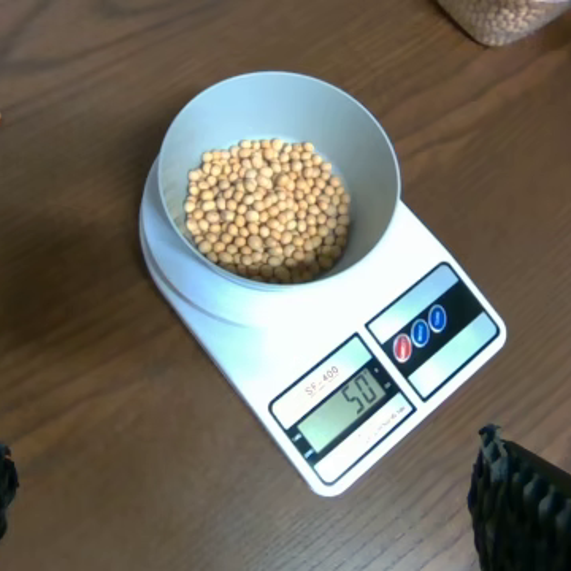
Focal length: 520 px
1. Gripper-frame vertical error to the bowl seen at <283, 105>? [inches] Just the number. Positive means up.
1.4
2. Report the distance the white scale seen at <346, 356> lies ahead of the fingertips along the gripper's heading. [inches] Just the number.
6.8
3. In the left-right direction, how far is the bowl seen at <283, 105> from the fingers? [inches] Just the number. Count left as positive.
-0.8
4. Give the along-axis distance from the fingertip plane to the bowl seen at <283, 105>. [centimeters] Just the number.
22.8
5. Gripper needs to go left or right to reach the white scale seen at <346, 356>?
right
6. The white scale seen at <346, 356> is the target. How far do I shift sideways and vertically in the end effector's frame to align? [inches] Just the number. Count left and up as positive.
(-2.2, -3.6)
